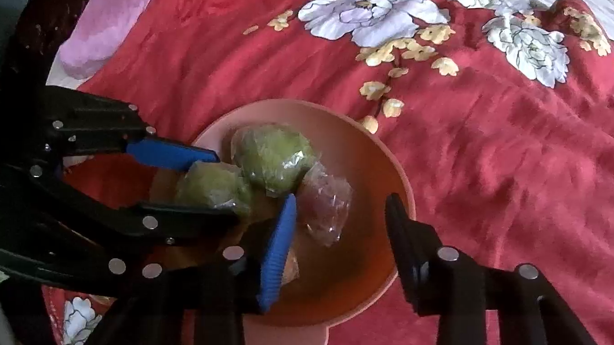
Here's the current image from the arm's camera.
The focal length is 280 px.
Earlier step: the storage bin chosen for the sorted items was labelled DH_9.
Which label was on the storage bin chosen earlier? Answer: DH_9
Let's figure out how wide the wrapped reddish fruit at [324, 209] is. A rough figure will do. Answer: 29 mm
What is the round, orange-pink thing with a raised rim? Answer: A bowl
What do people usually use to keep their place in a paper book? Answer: A bookmark
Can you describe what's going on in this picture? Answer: Black gripper fingers, some with blue pads, reach over a round orange-pink container holding a few items wrapped in clear plastic. Two of the wrapped items are green and another is reddish. The container rests on red fabric printed with pale flowers.
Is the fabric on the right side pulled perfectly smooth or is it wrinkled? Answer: The fabric is wrinkled.
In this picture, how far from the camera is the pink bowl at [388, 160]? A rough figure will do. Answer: 151 mm
